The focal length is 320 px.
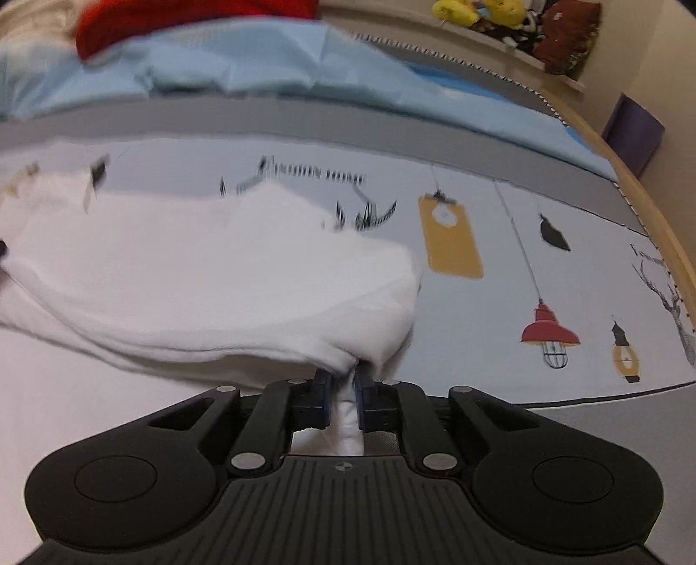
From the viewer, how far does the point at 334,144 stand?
1.295 ft

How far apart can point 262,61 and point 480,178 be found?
412mm

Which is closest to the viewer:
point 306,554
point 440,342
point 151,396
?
point 306,554

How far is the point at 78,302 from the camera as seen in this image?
196 millimetres

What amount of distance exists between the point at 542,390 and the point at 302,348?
0.695 ft

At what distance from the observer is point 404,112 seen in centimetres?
48.9

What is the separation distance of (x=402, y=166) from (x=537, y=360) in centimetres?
27.6

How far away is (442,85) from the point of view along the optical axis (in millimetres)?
618

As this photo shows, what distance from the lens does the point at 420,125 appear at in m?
0.475

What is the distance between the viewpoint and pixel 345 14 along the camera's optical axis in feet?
2.592

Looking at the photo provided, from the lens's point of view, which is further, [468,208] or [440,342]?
[468,208]

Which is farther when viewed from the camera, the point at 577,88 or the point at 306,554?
the point at 577,88

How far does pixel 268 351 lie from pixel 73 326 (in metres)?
0.175

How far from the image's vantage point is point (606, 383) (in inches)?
9.65

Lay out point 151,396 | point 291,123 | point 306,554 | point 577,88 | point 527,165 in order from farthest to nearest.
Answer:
point 577,88 > point 527,165 > point 291,123 > point 151,396 > point 306,554

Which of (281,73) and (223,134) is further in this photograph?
(281,73)

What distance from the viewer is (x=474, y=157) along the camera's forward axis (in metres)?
0.446

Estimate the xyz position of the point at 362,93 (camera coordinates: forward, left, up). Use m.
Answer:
(0.466, -0.030, 0.321)

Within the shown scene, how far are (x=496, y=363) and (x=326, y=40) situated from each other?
0.543m

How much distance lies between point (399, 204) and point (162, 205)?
25.0cm

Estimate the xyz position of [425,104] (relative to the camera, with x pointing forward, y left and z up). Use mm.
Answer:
(489, -141, 321)

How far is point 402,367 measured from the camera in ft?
0.759

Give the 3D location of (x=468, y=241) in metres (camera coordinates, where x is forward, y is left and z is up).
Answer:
(0.325, -0.130, 0.052)
